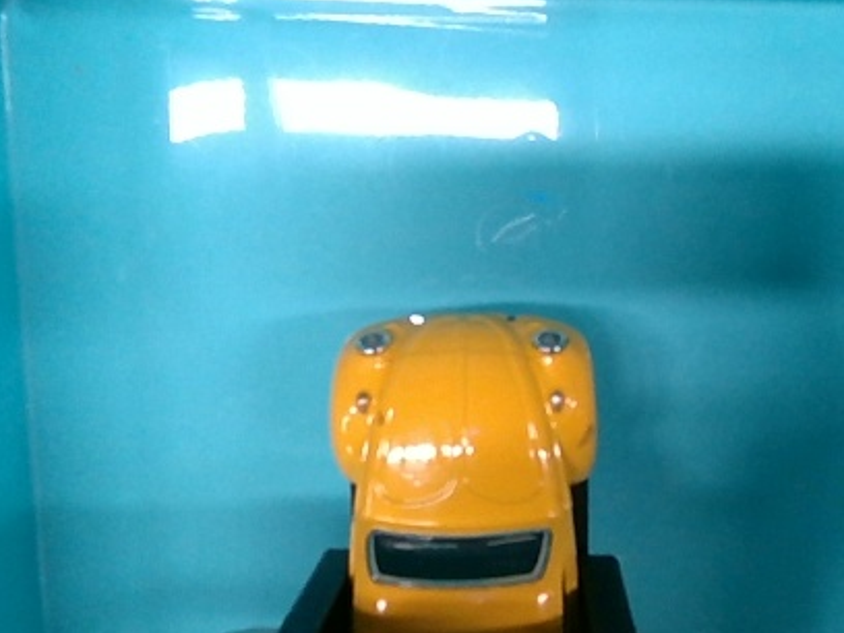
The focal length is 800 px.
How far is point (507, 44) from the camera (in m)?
0.17
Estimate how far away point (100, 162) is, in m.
0.17
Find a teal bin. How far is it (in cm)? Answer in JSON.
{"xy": [791, 106], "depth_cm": 16.8}
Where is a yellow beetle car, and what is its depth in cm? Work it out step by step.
Position in the image: (464, 412)
Edges: (350, 562), (578, 562)
Span in the image = 578 - 350 = 228 px
Physical span ≈ 3.7 cm
Distance from the camera = focal length × physical span / span in the image = 800 × 3.7 / 228 = 13.0 cm
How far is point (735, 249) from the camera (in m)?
0.17
